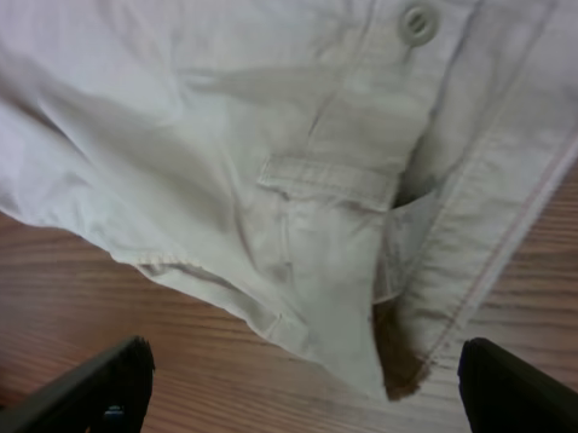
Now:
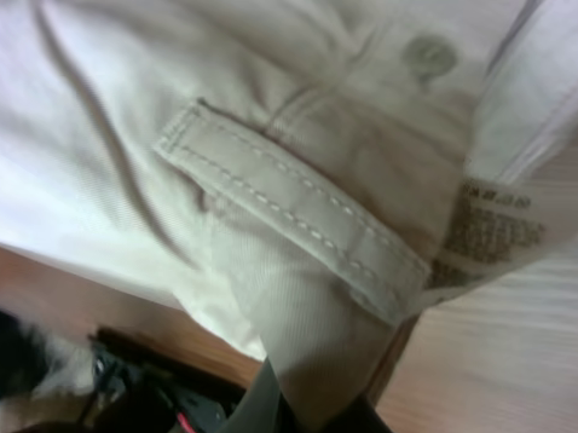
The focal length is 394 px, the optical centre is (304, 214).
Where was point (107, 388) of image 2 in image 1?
out of view
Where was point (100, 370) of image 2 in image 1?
out of view
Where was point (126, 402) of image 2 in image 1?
out of view
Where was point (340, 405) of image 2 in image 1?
on the gripper
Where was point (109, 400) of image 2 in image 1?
out of view
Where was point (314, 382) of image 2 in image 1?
on the gripper
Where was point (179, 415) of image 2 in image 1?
out of view
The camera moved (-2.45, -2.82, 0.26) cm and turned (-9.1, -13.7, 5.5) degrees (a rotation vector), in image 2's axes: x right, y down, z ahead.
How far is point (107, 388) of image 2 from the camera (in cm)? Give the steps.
In image 1: out of view, so can't triangulate
Depth by eye ≈ 42.1 cm
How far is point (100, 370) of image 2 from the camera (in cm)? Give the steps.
In image 1: out of view, so can't triangulate
Depth by eye ≈ 46.9 cm
